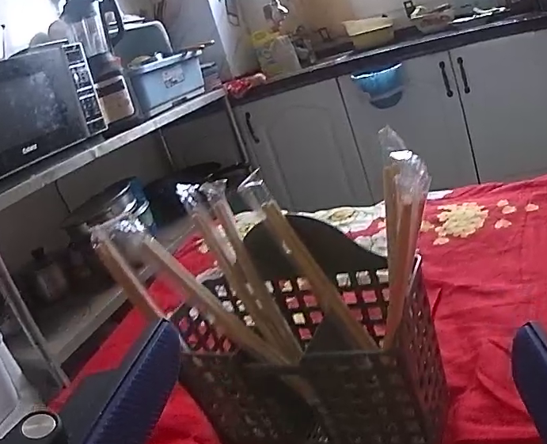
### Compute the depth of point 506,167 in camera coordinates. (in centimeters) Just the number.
159.2

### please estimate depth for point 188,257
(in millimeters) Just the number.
734

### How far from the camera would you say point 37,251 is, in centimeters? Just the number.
129.3

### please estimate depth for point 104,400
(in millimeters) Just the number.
87

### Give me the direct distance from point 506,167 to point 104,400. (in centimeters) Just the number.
175.0

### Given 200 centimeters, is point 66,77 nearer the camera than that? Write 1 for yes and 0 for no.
1

